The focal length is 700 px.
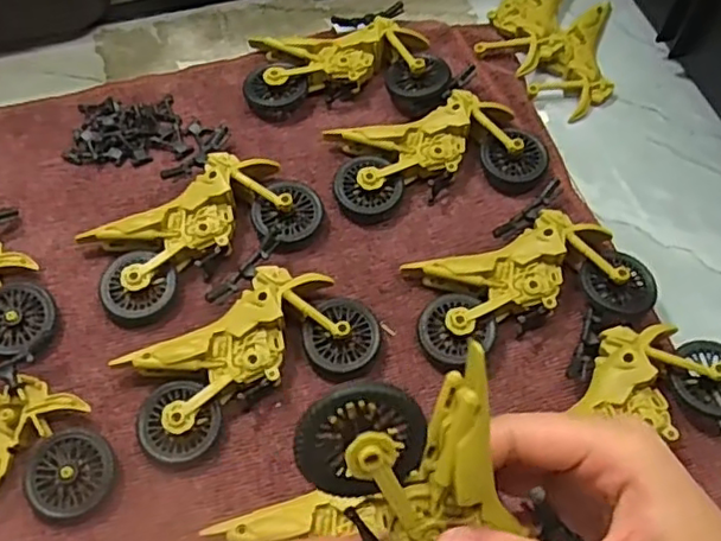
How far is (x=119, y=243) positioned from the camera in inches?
13.62

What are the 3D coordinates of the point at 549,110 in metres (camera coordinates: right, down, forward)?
(0.115, -0.097, 0.423)

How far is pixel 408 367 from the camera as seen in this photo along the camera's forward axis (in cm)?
33.4

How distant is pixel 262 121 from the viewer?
40.5cm

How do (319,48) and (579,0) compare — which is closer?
(319,48)

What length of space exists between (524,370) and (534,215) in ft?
0.274

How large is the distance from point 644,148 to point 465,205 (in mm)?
120

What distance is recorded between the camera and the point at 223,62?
16.75 inches

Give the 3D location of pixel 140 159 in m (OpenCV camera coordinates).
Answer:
(-0.121, -0.061, 0.384)

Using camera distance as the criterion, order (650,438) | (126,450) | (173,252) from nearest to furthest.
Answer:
(650,438) < (126,450) < (173,252)

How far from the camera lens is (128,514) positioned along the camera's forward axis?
11.69 inches

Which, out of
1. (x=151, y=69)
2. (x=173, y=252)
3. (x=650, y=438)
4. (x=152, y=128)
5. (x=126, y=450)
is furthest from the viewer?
(x=151, y=69)

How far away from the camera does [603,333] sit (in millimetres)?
332

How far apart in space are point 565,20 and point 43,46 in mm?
333

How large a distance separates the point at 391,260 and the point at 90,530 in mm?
187

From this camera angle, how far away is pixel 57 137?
391 mm

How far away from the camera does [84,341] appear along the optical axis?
0.334m

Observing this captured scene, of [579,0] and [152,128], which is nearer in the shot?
[152,128]

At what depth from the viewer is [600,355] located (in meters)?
0.331

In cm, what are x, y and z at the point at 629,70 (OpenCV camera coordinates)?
(16.9, -12.6, 43.8)

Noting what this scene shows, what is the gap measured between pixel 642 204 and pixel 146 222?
269 mm

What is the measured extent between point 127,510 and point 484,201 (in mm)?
235

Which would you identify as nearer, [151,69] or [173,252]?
[173,252]
